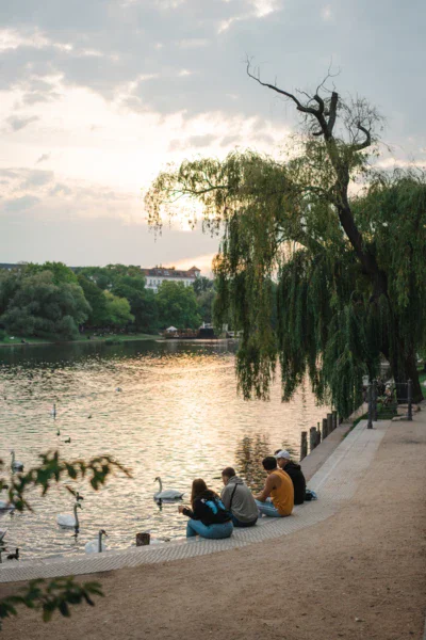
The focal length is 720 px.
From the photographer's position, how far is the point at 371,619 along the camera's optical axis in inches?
319

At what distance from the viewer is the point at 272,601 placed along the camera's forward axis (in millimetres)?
8734

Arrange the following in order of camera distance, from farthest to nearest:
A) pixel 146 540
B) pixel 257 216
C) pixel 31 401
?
pixel 31 401
pixel 257 216
pixel 146 540

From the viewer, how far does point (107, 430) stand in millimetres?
31953

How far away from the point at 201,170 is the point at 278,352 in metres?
7.34

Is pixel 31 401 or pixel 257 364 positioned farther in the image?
pixel 31 401

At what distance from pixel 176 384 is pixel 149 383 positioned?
2031 mm

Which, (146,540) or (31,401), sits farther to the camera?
(31,401)

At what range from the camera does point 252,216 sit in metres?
24.4

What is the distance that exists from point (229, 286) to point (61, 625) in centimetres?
1888

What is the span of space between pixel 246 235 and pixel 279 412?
46.8 feet

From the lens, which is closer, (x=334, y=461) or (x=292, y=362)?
(x=334, y=461)

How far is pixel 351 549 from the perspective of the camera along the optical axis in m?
10.8

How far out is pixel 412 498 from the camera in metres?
14.2

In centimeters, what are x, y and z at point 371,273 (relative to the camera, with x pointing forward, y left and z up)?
(2670, -588, 172)

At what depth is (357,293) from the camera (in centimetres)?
2650

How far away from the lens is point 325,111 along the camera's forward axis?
88.5 ft

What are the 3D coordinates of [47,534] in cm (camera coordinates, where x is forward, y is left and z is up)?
(1672, 385, -499)

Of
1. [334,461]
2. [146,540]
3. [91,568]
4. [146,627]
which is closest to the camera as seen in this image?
[146,627]

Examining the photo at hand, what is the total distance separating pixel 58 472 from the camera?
4234mm

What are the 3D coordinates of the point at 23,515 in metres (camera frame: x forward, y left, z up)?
(18.41, 4.84, -5.01)

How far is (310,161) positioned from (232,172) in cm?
289

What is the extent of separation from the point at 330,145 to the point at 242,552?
57.6 feet
